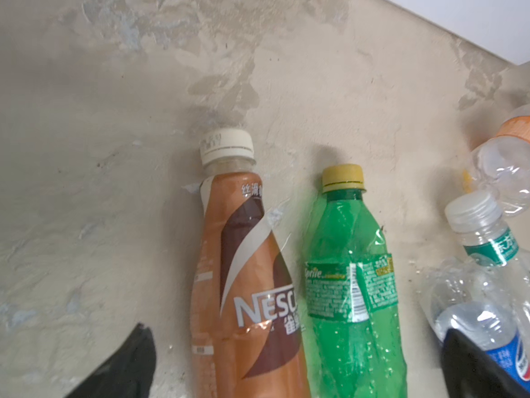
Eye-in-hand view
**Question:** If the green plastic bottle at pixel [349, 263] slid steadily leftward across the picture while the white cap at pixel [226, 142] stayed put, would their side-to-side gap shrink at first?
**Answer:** Yes

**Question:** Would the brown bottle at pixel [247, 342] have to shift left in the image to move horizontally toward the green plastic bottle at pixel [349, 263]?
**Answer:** No

